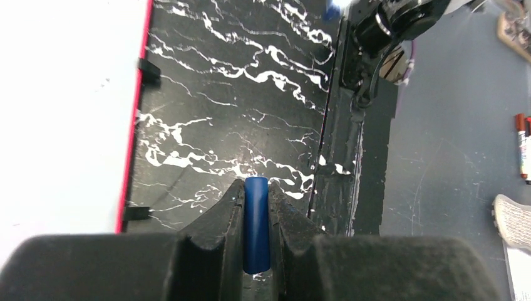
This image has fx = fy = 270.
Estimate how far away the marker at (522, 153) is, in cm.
58.2
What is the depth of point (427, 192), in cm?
44.7
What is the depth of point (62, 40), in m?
0.214
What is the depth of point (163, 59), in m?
0.335
